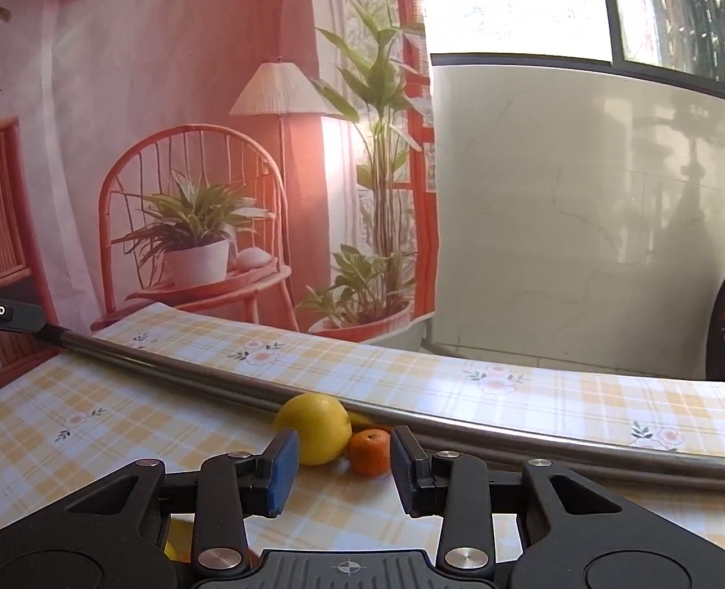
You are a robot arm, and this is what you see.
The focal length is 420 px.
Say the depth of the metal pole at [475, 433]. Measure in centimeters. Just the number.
29.8

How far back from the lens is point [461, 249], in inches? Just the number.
53.8

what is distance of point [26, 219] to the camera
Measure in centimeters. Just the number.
57.2

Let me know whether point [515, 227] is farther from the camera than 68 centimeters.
Yes.

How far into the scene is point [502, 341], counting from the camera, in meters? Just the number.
1.408

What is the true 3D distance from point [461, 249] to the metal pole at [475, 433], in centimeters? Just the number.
112.5

